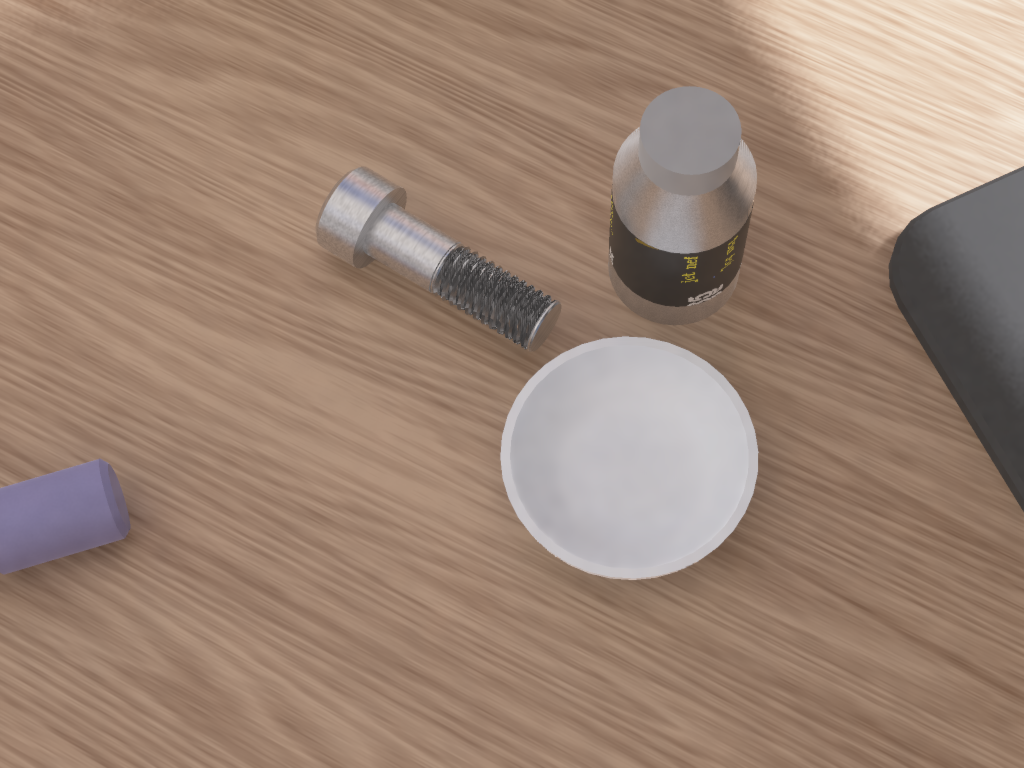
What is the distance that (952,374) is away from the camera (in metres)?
0.618

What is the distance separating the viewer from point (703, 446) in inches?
24.18

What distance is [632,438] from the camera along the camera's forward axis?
24.31 inches

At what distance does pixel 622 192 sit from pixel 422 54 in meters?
0.132

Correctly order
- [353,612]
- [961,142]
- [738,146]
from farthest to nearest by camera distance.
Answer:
[961,142] > [353,612] > [738,146]

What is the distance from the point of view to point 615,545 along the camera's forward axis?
1.977 ft

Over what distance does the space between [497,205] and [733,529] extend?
0.483 ft

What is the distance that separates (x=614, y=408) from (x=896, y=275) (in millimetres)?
105

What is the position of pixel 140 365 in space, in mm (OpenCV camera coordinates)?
(-124, -6, 636)

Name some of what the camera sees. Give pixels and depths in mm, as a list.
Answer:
- bottle (681, 208): 571 mm
- bowl (629, 457): 615 mm

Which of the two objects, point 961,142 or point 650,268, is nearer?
point 650,268

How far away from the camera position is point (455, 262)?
62.1 centimetres

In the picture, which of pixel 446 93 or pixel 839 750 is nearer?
pixel 839 750

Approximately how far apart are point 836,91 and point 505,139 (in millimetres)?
118

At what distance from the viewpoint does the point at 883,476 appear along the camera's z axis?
615mm

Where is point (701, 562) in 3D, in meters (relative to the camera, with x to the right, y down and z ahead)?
(0.060, 0.057, 0.605)

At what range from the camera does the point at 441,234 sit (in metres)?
0.627

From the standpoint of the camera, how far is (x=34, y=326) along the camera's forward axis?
2.107ft
